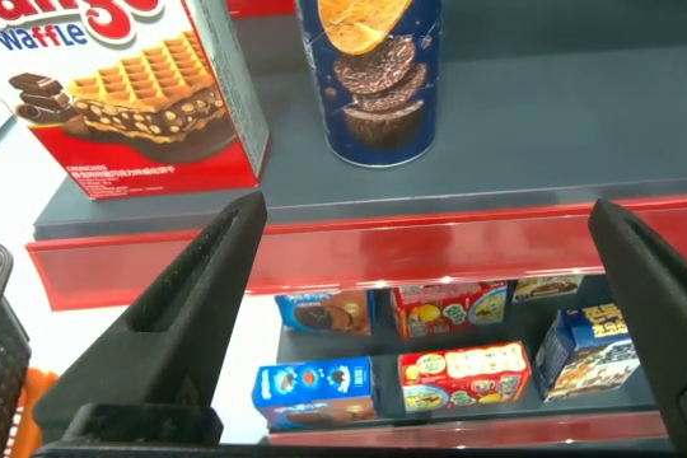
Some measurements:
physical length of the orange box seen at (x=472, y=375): 15cm
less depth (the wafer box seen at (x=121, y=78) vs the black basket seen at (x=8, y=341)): the wafer box
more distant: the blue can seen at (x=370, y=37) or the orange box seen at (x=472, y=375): the orange box
